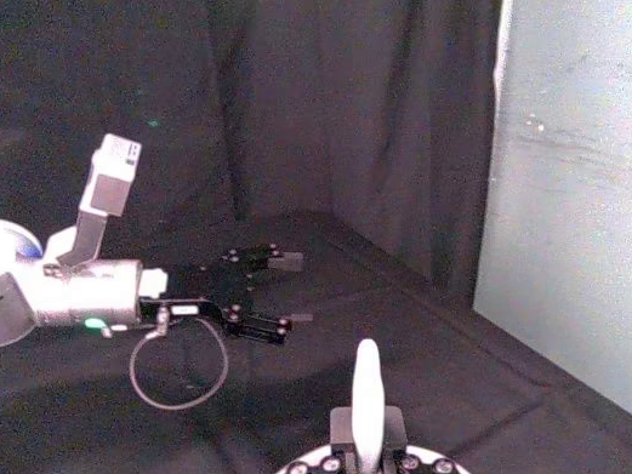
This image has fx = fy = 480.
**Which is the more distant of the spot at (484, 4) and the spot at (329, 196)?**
The spot at (329, 196)

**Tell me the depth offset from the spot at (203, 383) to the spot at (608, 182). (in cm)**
Around 21.3 centimeters

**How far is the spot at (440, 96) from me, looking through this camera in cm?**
Around 83.8 centimeters

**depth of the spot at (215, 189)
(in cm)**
Around 83.8 centimeters

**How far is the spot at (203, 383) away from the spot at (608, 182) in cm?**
Around 63.6 centimeters

